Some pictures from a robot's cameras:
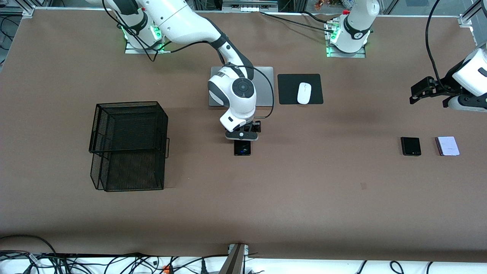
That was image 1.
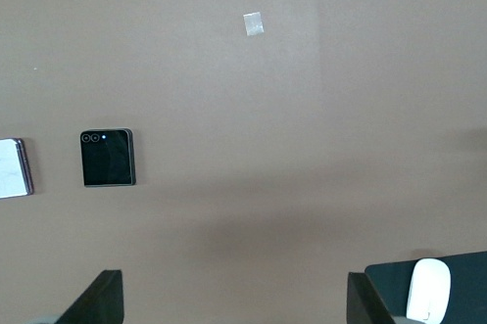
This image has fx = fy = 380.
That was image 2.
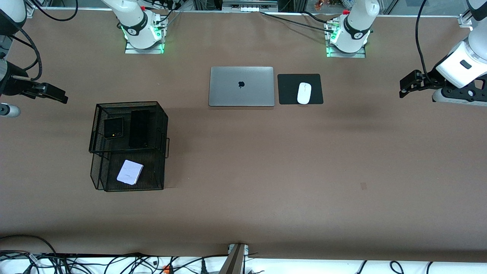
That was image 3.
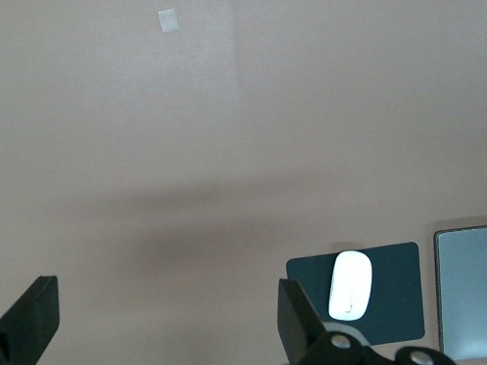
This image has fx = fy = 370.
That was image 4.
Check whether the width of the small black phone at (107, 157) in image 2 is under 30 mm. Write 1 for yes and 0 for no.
0
